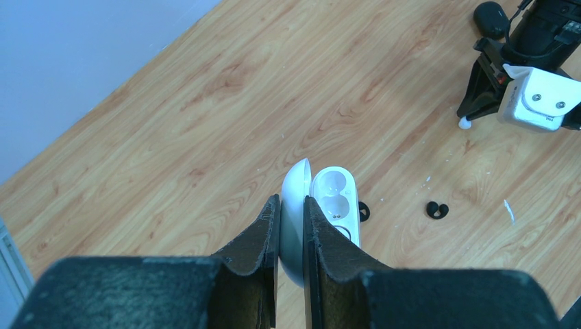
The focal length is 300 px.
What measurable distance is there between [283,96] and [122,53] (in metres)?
0.287

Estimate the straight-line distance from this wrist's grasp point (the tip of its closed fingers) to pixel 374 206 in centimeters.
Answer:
28.4

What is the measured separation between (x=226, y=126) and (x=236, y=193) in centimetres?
11.4

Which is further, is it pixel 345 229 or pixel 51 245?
pixel 51 245

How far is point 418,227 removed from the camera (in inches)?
15.45

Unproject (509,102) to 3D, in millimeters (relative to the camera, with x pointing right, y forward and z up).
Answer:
(187, 256, 57)

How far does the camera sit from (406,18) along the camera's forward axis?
493 millimetres

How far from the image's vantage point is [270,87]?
1.607ft

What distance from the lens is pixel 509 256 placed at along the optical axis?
0.367 meters

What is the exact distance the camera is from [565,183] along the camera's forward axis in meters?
0.382

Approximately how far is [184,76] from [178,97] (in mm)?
42

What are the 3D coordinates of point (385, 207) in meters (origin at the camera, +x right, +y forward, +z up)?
(0.123, 0.406, -0.055)

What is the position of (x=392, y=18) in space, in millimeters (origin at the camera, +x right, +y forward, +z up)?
(164, 497, 251)

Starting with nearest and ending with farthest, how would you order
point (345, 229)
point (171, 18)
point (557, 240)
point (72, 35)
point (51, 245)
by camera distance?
point (345, 229) < point (557, 240) < point (72, 35) < point (51, 245) < point (171, 18)

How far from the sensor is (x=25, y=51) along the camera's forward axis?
40.7 centimetres

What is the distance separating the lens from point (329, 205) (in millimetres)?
152

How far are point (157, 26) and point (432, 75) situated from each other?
46.8 centimetres

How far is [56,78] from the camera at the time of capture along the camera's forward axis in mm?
456

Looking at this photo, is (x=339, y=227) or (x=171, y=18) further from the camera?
(x=171, y=18)

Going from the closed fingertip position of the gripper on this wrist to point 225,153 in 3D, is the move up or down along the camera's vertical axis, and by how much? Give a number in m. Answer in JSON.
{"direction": "up", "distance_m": 0.040}

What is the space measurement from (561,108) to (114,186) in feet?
1.870

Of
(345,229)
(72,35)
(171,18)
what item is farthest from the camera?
(171,18)

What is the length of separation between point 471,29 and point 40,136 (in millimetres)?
736

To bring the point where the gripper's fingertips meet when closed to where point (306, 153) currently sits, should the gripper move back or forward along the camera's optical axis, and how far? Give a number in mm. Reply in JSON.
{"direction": "forward", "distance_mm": 297}

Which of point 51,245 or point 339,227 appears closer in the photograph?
point 339,227

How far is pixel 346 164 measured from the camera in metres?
0.432

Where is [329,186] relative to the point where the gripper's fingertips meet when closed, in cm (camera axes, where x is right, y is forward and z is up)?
(2.0, 0.9, 0.7)
